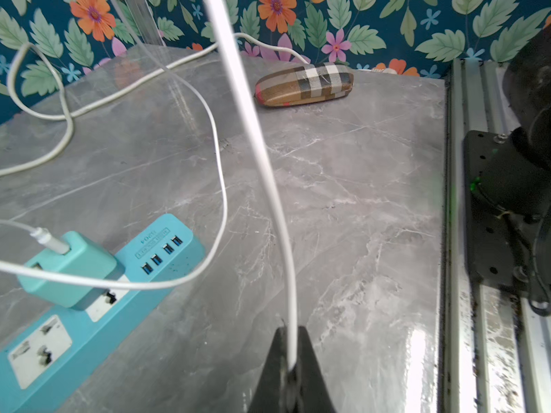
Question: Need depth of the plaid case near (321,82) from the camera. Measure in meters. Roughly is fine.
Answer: Maybe 0.37 meters.

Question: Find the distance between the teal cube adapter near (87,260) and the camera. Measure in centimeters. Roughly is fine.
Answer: 17 centimeters.

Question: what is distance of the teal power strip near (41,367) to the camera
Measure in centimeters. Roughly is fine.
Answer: It's 16 centimeters away.

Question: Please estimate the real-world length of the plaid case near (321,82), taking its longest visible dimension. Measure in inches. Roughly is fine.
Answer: Roughly 6 inches at its longest.

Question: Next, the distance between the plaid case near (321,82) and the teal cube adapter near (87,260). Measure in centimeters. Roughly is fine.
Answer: About 36 centimeters.

